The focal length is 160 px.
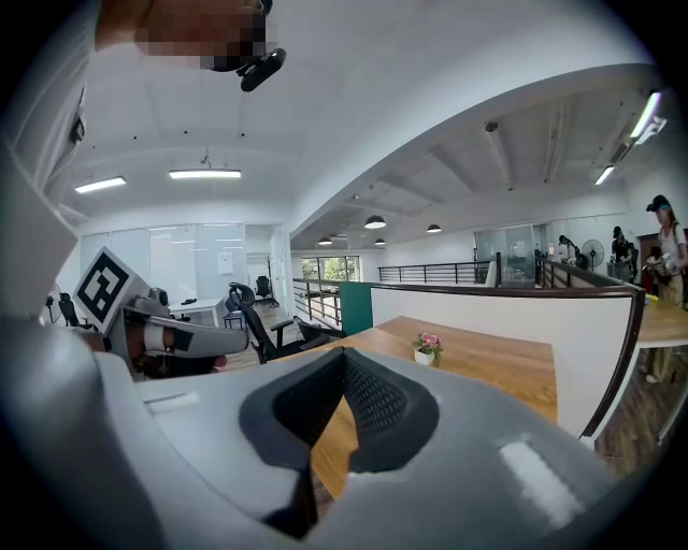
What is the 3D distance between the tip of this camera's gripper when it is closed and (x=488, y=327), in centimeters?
102.8

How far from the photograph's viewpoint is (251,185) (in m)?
3.137

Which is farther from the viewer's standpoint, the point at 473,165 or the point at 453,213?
the point at 453,213

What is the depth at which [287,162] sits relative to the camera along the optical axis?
3004mm

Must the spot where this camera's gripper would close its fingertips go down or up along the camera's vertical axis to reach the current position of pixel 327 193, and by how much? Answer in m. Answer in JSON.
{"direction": "up", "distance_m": 1.126}

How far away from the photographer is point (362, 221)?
6.006 m

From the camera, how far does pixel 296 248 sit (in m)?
5.622

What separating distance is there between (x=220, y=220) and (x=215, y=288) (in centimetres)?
142.6

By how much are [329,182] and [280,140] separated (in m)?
1.516

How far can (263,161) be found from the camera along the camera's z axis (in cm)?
284.6

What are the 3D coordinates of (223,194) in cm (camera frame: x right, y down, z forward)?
(-260.9, -159.6, 283.7)

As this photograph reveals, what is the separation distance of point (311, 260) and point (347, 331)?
426.5cm

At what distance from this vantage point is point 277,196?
11.348 feet

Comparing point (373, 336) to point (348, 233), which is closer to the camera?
point (373, 336)

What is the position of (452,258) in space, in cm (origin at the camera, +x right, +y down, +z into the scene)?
(382.8, -38.7, 518.2)

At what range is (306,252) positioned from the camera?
18.927 ft

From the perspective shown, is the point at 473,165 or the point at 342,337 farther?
the point at 473,165

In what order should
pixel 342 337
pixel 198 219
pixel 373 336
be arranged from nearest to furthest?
pixel 373 336
pixel 342 337
pixel 198 219

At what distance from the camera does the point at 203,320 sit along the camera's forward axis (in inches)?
105.48

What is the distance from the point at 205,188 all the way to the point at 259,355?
3.672m

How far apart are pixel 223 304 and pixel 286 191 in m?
2.864

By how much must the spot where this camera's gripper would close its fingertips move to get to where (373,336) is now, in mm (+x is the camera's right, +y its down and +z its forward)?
(178, 347, 804)

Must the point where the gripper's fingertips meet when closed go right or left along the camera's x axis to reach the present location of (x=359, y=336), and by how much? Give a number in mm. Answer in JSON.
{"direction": "right", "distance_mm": 97}

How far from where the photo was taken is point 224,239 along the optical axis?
2973mm

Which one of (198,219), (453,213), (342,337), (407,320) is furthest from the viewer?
(453,213)

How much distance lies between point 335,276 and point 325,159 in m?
4.346

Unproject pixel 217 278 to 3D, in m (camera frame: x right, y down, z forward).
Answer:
(-2.659, 0.201, 2.902)
